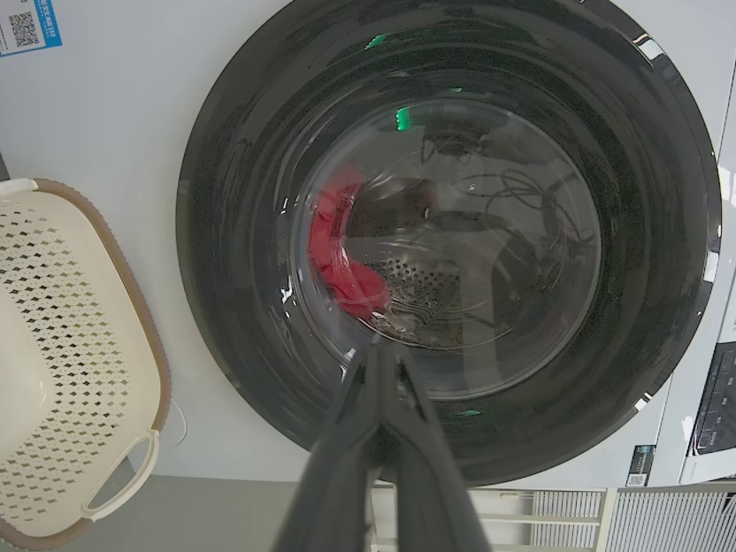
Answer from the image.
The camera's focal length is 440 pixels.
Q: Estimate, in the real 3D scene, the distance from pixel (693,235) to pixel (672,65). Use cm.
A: 12.6 centimeters.
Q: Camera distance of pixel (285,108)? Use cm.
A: 33.7 centimeters.
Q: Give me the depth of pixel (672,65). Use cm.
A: 27.7 centimeters.
